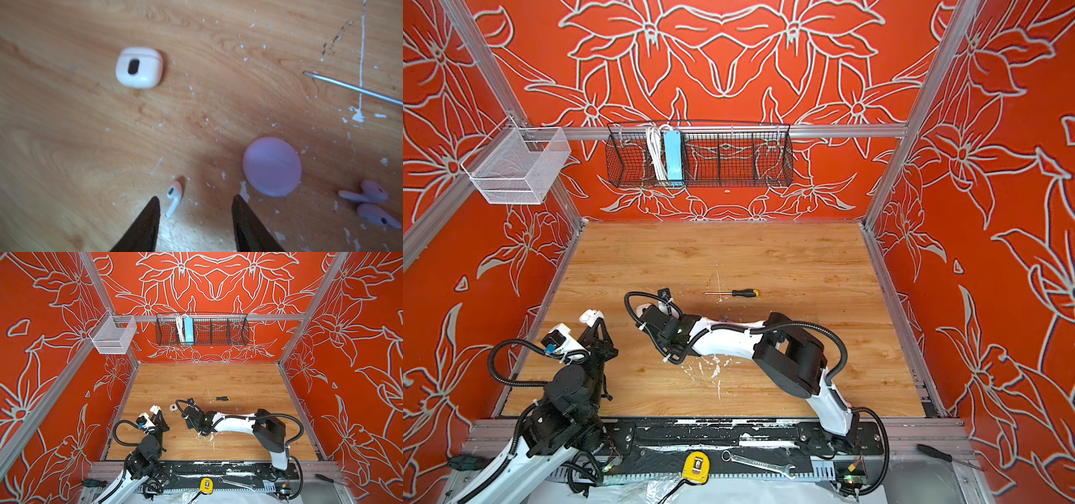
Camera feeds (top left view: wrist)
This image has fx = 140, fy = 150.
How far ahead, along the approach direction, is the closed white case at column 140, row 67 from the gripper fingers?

10.5 cm

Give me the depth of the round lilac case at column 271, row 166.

12.5 cm

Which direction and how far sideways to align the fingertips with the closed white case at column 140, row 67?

6.1 cm left

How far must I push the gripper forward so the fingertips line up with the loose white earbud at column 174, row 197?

3.5 cm

